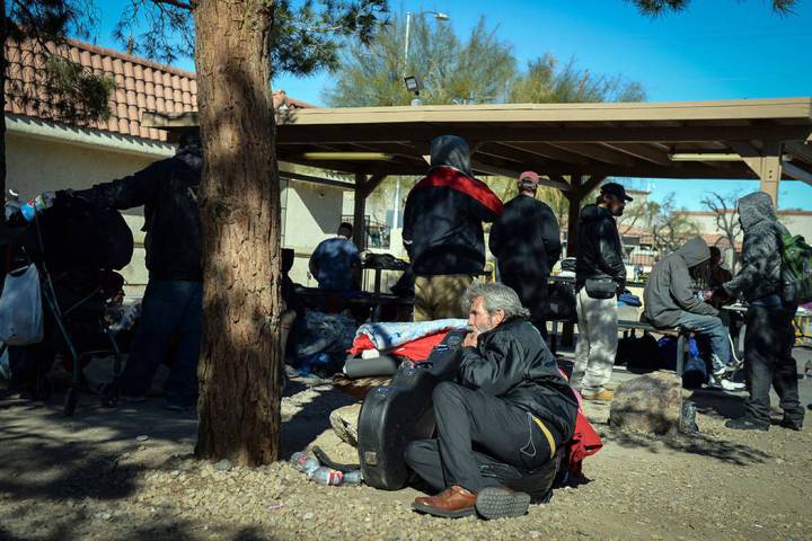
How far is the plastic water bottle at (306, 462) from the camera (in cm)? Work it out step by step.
Edges: (293, 453), (316, 470)
True size ≈ 14.7 cm
Size in the image = sqrt((316 - 293)^2 + (470 - 453)^2) = 29 px
Focal length ≈ 960 px
Distance = focal length * true size / size in the image = 960 * 14.7 / 29 = 486.6 cm
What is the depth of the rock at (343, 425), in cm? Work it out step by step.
Edges: (353, 403), (353, 447)
True size ≈ 25.2 cm
Size in the image = 447 - 403 = 44 px
Distance = focal length * true size / size in the image = 960 * 25.2 / 44 = 549.8 cm
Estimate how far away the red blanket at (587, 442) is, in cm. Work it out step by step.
Edges: (588, 418), (574, 475)
True size ≈ 32.0 cm
Size in the image = sqrt((588 - 574)^2 + (475 - 418)^2) = 59 px
Distance = focal length * true size / size in the image = 960 * 32.0 / 59 = 520.7 cm
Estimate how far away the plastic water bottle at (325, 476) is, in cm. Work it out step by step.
Edges: (307, 473), (343, 482)
True size ≈ 18.7 cm
Size in the image = sqrt((343 - 307)^2 + (482 - 473)^2) = 37 px
Distance = focal length * true size / size in the image = 960 * 18.7 / 37 = 485.2 cm
